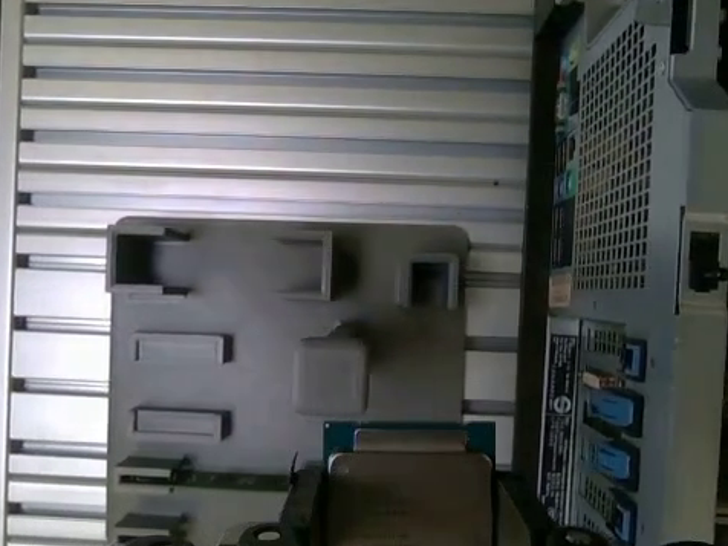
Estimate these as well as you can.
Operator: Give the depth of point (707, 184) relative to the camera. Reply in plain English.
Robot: That's 19.8 centimeters.
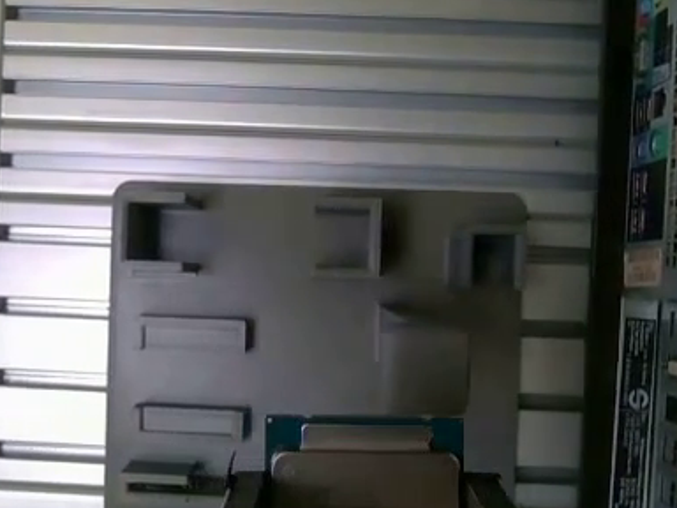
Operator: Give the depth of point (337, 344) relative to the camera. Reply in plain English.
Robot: That's 36.6 centimeters.
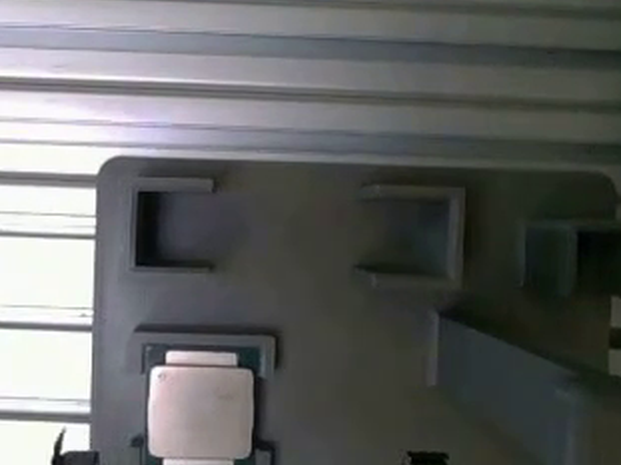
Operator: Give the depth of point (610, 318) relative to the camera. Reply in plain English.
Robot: That's 35.5 centimeters.
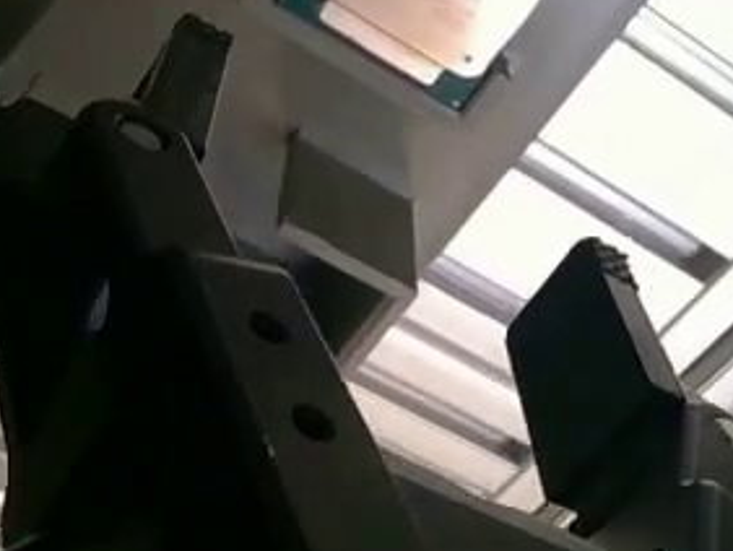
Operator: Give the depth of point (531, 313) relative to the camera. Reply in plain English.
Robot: That's 15.6 centimeters.
